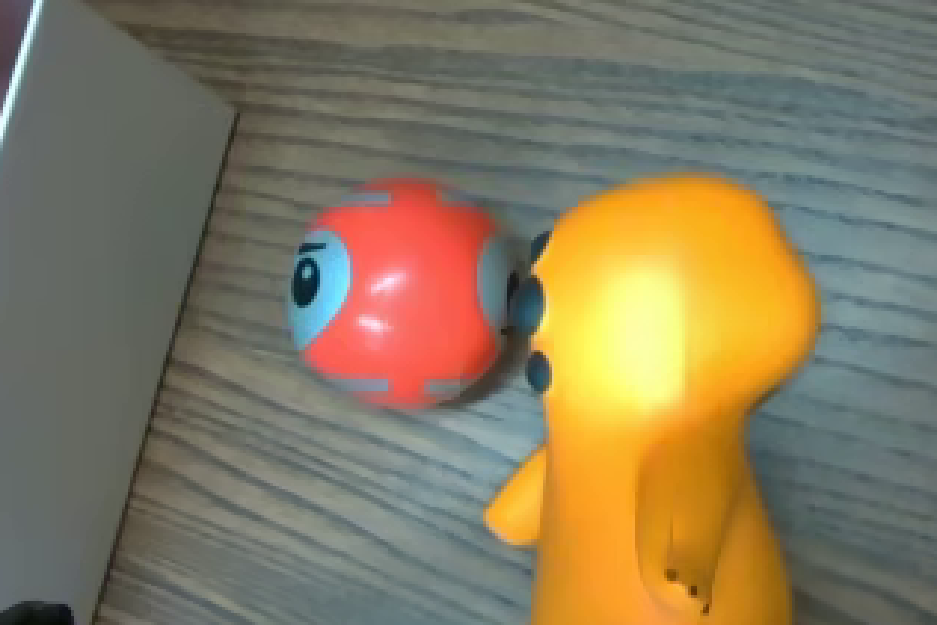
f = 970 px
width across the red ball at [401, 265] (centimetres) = 5.2
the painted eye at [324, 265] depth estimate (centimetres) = 22.8
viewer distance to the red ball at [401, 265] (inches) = 8.9
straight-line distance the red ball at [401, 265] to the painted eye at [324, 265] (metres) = 0.019
